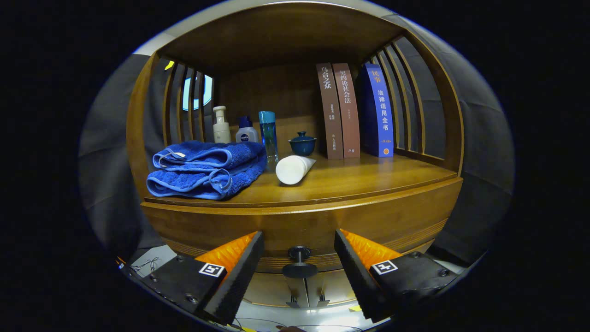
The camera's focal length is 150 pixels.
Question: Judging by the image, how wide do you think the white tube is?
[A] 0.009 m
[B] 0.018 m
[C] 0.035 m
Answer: C

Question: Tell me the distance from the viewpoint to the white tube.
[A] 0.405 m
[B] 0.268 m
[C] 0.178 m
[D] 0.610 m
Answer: C

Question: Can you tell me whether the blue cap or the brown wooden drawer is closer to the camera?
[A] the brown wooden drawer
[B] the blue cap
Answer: A

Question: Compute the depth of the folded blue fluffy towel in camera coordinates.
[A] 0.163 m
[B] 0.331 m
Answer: A

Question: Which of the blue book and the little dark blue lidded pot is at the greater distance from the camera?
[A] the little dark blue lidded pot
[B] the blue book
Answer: A

